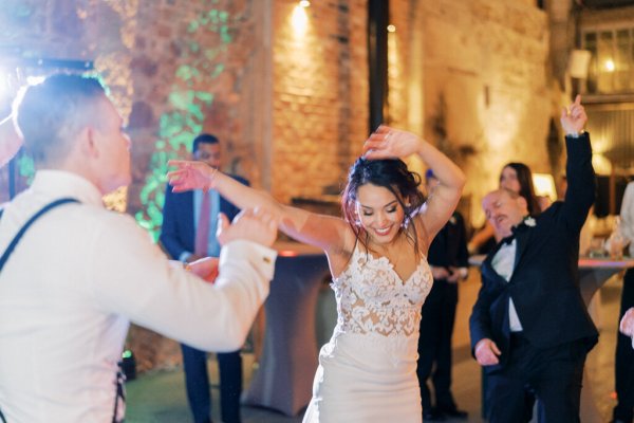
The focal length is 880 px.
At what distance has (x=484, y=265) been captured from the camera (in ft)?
13.5

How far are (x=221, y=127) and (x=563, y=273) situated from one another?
3907 mm

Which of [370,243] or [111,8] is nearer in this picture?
[370,243]

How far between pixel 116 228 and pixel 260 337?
5800mm

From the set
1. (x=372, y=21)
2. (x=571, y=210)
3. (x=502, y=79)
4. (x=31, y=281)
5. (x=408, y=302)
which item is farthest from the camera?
(x=502, y=79)

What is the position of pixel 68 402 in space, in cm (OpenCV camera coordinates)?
(-50, 38, 176)

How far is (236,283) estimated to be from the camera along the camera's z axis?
1.75 m

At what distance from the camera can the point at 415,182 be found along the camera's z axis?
3.26m

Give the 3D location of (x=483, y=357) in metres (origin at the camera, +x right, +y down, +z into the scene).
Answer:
(0.70, 0.61, 3.71)

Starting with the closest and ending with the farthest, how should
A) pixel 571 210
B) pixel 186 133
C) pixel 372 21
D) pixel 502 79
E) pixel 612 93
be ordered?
1. pixel 571 210
2. pixel 186 133
3. pixel 372 21
4. pixel 502 79
5. pixel 612 93

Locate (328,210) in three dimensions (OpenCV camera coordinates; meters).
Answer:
(0.10, 0.00, 7.99)

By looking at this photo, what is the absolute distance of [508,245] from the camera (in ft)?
13.2

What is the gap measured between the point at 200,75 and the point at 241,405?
2.65 metres

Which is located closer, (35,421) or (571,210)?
(35,421)

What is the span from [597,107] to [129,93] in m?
12.4

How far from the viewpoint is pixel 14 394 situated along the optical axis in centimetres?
178

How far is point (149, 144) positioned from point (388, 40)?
3217mm

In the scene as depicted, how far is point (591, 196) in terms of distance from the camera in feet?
12.2

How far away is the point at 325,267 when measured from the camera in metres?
5.68

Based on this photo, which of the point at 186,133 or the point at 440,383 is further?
the point at 186,133

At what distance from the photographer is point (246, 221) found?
1844 millimetres

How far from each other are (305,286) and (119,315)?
393cm

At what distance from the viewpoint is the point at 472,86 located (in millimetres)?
11391
